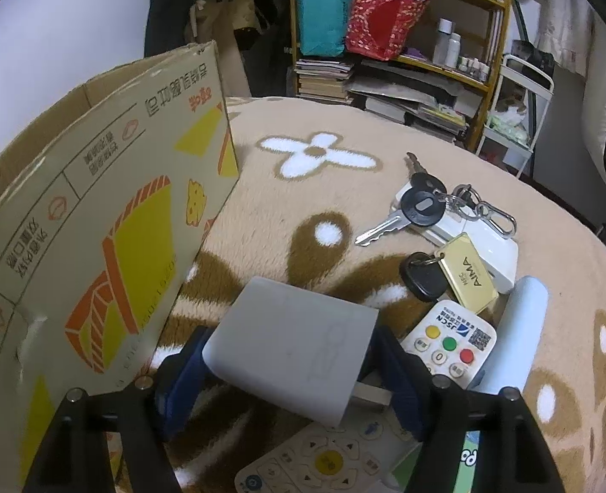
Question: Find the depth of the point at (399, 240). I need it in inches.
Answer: roughly 6.4in

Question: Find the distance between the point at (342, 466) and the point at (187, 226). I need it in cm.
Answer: roughly 14.4cm

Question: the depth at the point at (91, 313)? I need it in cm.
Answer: roughly 7.2cm

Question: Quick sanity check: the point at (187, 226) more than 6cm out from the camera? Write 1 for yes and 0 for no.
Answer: 1

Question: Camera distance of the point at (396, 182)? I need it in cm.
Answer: roughly 20.0cm

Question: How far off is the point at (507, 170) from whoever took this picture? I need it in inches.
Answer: roughly 31.3in

